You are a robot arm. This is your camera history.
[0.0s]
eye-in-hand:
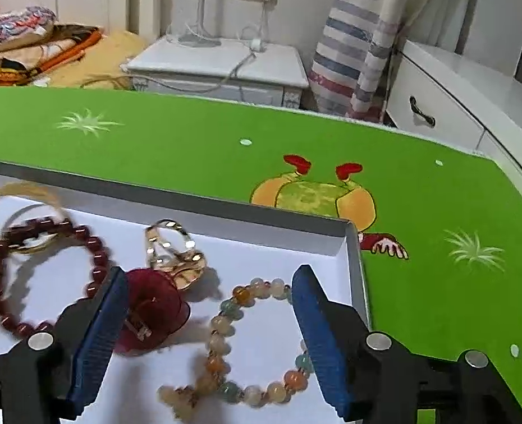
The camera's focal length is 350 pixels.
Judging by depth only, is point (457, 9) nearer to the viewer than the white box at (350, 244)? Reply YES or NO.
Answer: NO.
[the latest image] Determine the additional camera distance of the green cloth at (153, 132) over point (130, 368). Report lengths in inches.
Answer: Approx. 6.5 in.
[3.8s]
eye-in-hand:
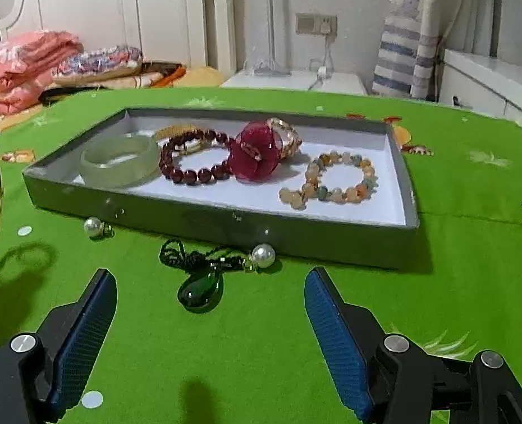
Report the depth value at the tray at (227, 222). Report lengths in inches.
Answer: Approx. 8.0 in.
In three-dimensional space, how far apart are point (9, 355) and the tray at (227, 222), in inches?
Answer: Approx. 5.9 in.
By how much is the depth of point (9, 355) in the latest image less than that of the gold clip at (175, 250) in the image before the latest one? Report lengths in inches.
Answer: 4.2 in.
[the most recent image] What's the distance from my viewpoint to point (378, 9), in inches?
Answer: Approx. 46.6 in.
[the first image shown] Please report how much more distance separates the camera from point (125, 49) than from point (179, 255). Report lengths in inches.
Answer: Approx. 32.5 in.
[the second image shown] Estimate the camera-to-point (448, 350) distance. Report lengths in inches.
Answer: Approx. 5.8 in.
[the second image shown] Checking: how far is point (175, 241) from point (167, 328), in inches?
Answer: Approx. 2.4 in.
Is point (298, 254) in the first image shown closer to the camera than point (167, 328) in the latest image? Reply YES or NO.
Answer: NO.
